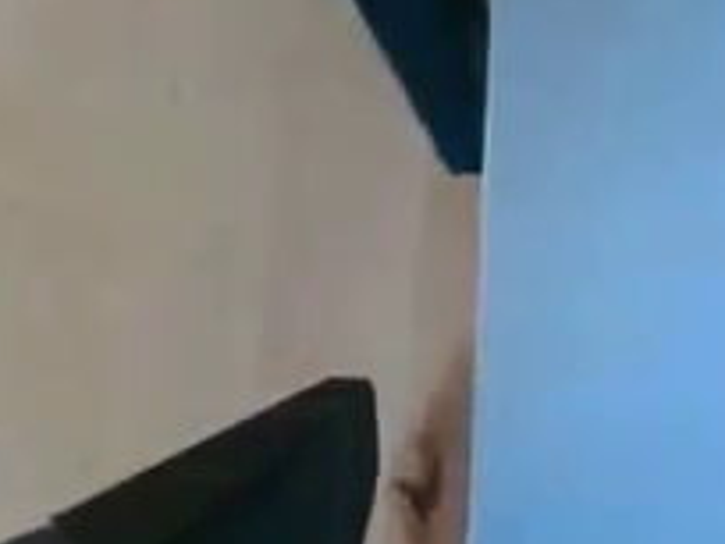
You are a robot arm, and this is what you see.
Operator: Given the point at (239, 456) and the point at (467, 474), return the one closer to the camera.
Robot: Of the point at (239, 456) and the point at (467, 474), the camera is closer to the point at (239, 456).
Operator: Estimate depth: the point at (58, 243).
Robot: The distance from the camera to the point at (58, 243) is 6.9in.
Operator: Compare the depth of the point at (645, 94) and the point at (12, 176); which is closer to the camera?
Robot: Checking the point at (645, 94) against the point at (12, 176), the one with less depth is the point at (645, 94).
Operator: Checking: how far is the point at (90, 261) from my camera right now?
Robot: In camera coordinates, the point at (90, 261) has a depth of 6.8in.
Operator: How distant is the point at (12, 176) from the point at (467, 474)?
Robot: As the crow flies, the point at (467, 474) to the point at (12, 176) is 3.0in.
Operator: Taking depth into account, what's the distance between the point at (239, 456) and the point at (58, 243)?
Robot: A straight line from the point at (239, 456) to the point at (58, 243) would be 3.7in long.
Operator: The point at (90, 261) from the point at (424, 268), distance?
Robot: The distance from the point at (90, 261) to the point at (424, 268) is 1.8in.
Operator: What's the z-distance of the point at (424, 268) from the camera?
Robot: The estimated depth of the point at (424, 268) from the camera is 6.4in.
